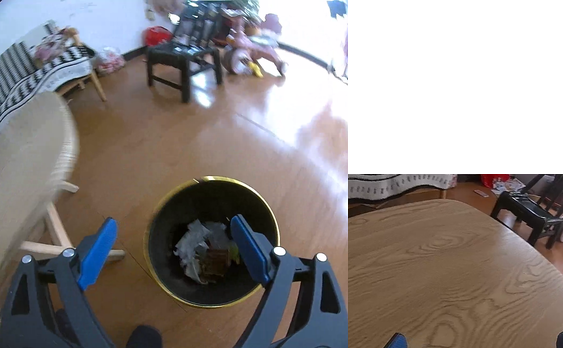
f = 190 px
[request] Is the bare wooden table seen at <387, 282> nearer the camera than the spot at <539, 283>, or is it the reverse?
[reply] the bare wooden table seen at <387, 282>
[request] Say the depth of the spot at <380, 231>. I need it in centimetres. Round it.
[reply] ~39cm
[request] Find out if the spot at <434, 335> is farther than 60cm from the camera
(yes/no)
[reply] no
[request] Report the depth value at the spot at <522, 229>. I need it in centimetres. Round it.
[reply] ~143cm
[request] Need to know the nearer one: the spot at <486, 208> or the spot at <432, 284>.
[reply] the spot at <432, 284>
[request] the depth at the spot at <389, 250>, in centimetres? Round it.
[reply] ~35cm
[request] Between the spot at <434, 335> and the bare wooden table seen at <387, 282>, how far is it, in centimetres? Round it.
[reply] ~12cm
